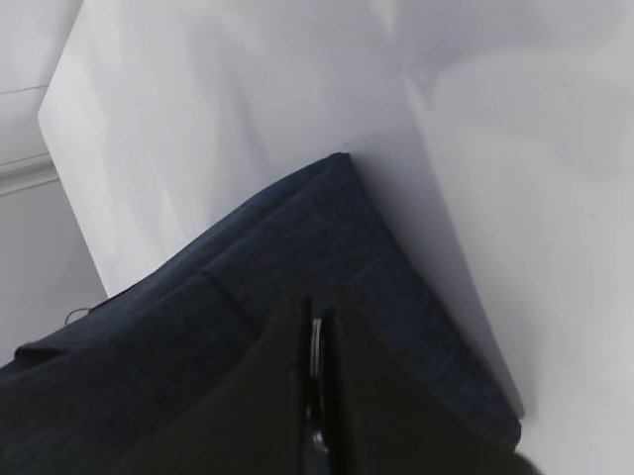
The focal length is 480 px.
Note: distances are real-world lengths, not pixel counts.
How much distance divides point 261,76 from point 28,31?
33.2cm

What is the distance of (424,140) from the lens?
186 mm

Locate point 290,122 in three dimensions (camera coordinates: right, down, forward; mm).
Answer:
(-14, -48, 240)

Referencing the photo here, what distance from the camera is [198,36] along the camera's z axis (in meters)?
0.276

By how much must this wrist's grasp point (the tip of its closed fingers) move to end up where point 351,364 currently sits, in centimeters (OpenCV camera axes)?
(0.7, -0.1, -3.8)

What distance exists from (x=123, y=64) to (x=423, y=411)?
379 millimetres

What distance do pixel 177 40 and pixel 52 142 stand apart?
0.456m

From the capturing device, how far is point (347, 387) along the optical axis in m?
0.076

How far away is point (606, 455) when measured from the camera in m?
0.179

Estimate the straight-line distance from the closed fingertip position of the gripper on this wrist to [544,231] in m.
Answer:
0.089

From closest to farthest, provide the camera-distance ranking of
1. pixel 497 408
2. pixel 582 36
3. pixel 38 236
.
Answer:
pixel 582 36 < pixel 497 408 < pixel 38 236

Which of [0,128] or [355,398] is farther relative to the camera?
[0,128]

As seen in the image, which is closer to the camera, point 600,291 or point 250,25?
point 600,291

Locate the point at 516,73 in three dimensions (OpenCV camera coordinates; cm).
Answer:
(6.0, -4.4, 14.8)

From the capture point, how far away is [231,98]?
273 mm

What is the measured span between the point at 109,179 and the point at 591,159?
0.484 m

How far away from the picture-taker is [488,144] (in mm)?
165

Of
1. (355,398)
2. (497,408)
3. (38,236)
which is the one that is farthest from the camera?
(38,236)

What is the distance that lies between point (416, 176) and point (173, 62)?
193mm

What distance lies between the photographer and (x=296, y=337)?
92 mm

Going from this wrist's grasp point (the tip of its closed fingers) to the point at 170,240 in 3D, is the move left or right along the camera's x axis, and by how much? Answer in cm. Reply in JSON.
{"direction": "left", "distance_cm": 13.8}

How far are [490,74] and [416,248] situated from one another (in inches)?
3.29

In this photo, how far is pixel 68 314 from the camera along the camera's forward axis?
0.823 metres

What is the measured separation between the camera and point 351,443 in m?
0.062

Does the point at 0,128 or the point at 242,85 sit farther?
the point at 0,128

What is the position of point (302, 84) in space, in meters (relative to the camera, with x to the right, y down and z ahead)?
(-0.007, -0.061, 0.221)

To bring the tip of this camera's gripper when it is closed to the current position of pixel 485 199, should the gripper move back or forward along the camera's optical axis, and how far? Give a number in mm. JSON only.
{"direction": "forward", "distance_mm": 54}
